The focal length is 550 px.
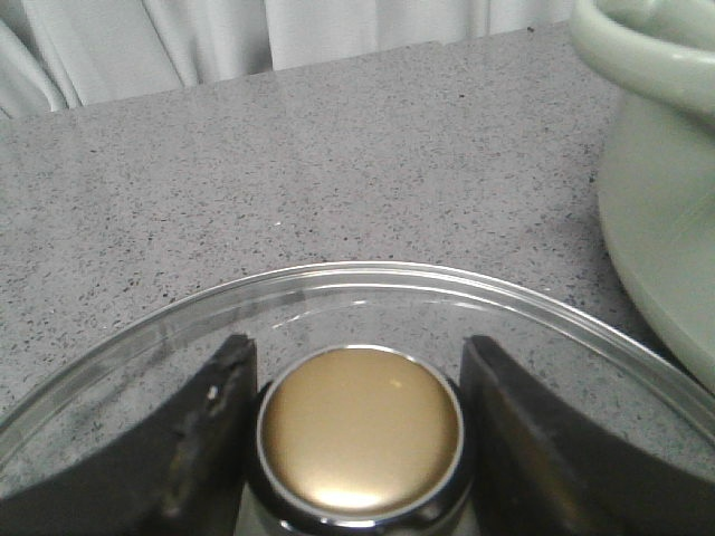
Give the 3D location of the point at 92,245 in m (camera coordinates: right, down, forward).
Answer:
(-0.140, 0.000, 0.292)

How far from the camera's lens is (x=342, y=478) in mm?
82

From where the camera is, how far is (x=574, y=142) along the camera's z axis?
0.33 m

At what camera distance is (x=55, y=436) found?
0.20 m

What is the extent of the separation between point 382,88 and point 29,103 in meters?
0.27

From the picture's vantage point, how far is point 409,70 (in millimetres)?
427

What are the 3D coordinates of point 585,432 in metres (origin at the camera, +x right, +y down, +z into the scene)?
(0.030, 0.024, 0.072)

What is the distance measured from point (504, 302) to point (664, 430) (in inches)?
2.90

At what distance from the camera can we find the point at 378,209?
293 millimetres

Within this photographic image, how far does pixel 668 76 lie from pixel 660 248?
0.07 meters

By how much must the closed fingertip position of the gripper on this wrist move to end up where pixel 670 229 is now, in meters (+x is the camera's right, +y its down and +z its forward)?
(0.091, -0.038, 0.045)

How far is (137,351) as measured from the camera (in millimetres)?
231

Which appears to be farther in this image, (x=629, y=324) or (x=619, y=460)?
(x=629, y=324)

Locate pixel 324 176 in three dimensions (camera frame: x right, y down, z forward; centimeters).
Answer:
(-2.0, -4.0, 32.3)

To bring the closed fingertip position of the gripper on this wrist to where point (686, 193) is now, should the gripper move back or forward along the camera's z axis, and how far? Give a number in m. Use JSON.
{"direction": "forward", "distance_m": 0.036}

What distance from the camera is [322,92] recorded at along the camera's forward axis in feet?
1.35

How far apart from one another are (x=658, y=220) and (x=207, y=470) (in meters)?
0.15

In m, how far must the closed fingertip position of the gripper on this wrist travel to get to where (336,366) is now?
0.02

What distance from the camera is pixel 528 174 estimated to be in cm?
30.4

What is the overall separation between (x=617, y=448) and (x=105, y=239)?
11.09 inches

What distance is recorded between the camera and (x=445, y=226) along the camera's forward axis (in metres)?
0.28

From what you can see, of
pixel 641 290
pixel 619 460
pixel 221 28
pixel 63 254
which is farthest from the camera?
pixel 221 28

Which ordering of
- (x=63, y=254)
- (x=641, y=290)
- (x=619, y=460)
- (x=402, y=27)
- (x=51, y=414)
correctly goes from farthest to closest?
(x=402, y=27) → (x=63, y=254) → (x=51, y=414) → (x=641, y=290) → (x=619, y=460)

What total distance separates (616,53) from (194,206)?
24.0cm

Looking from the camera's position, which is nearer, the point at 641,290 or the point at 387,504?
the point at 387,504

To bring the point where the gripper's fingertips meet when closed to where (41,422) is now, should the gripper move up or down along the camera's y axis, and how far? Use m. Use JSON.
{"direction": "down", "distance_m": 0.033}
